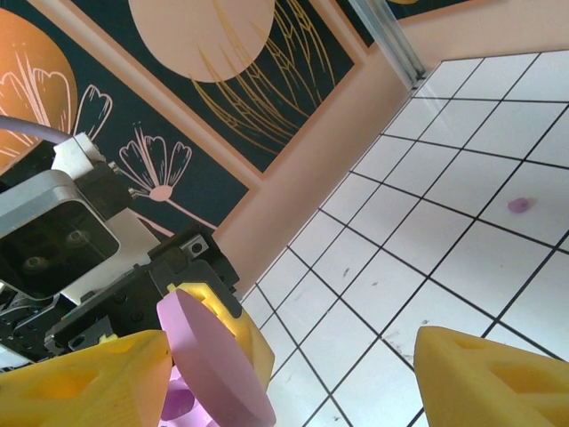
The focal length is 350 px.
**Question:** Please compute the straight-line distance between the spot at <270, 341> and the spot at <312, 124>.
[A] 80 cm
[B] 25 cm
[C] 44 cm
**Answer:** [C] 44 cm

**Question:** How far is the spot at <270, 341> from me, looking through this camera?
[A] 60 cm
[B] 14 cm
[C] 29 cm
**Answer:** [A] 60 cm

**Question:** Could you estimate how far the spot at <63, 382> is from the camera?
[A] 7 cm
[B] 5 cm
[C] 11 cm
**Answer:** [A] 7 cm

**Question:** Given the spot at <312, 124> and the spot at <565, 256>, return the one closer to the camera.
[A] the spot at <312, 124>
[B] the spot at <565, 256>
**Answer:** [B] the spot at <565, 256>

